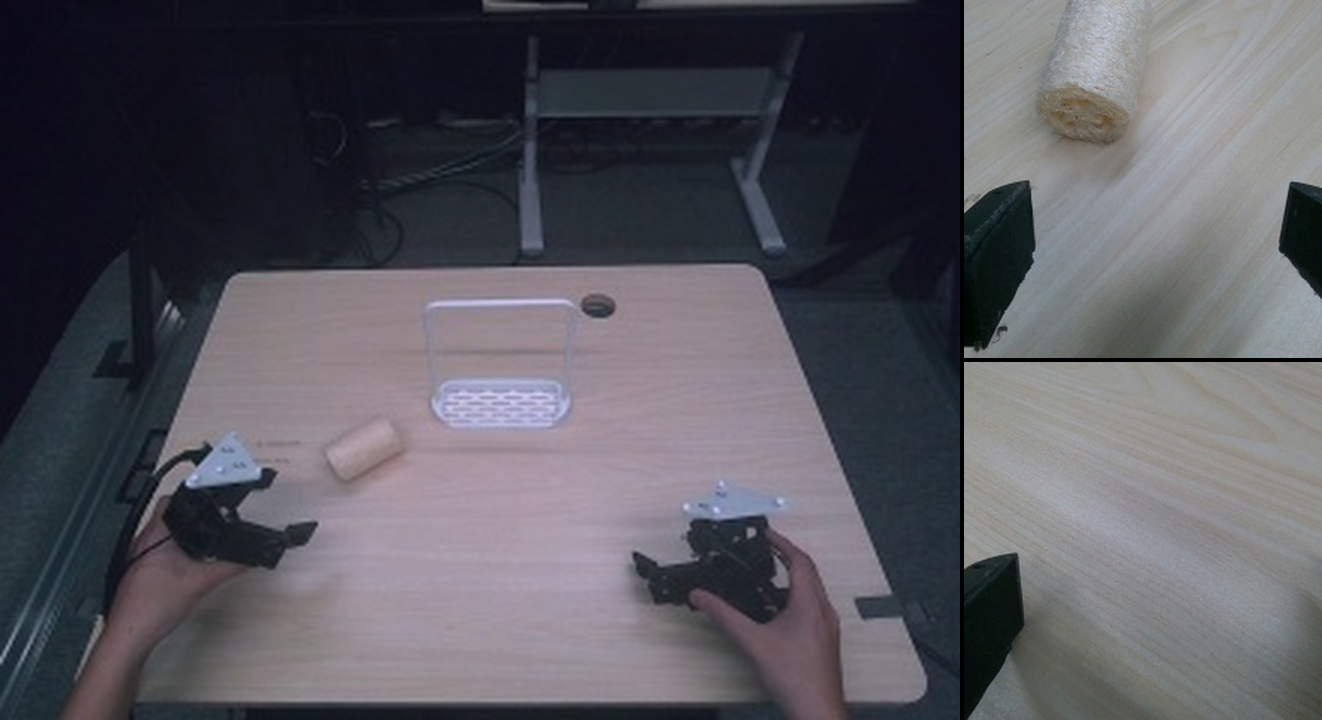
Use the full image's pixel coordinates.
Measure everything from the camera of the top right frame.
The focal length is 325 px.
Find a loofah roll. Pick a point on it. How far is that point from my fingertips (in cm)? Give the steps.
Where the fingertips would meet: at (1157, 200), depth ≈ 11.4 cm
Loofah roll: at (1092, 70), depth ≈ 14.0 cm
Forward = object depth - fingertip depth = 14.0 - 11.4 = 2.6 cm
Right of the fingertips ≈ -2.5 cm
Down from the fingertips ≈ -5.4 cm
Total distance = √(forward² + right² + down²) = √(2.6² + (-2.5)² + (-5.4)²) = 6.5 cm
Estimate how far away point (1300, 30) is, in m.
0.215
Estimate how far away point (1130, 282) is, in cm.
14.4
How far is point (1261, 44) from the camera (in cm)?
21.0
